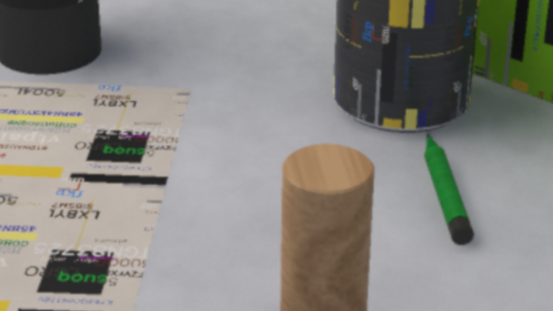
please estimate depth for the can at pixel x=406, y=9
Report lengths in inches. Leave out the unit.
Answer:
24.5
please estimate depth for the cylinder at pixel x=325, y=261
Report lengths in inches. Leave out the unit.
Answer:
18.5
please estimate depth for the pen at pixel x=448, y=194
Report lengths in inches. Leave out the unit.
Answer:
23.5
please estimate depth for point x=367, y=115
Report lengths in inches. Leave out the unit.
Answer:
26.0
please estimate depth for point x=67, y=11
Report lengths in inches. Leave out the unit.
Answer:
27.6
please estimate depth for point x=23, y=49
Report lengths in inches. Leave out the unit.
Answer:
27.9
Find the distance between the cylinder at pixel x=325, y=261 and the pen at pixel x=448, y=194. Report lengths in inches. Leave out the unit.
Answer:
5.6
